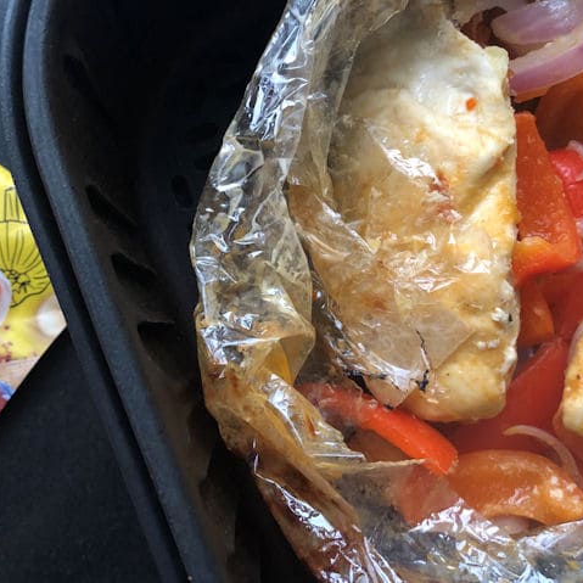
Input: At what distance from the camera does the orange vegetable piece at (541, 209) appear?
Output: 39.1 cm
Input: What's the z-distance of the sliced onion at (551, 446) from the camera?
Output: 39.4 cm
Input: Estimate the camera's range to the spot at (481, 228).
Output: 37.2 cm
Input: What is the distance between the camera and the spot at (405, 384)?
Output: 37.6 cm
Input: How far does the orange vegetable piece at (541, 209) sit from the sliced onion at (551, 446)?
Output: 7.7 cm
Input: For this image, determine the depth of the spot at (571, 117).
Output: 41.4 cm
